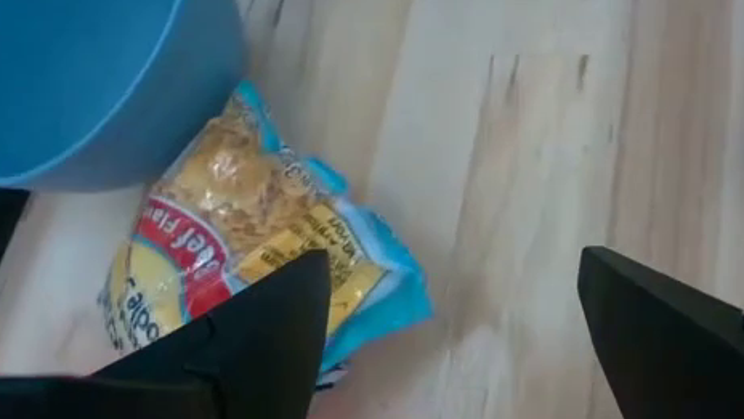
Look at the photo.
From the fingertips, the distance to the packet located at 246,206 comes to 4.0 in.
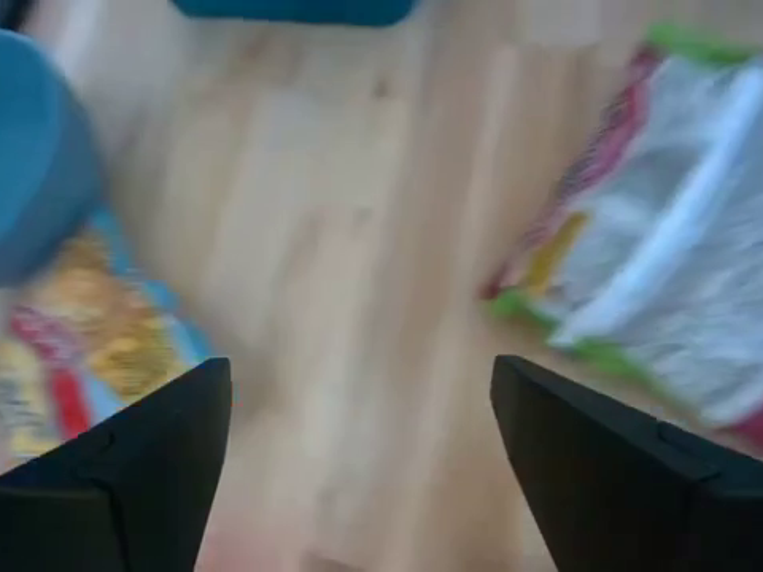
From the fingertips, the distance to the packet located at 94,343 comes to 6.3 in.
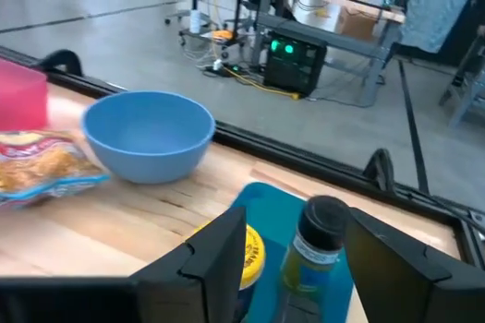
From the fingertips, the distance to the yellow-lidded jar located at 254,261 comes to 3.6 in.
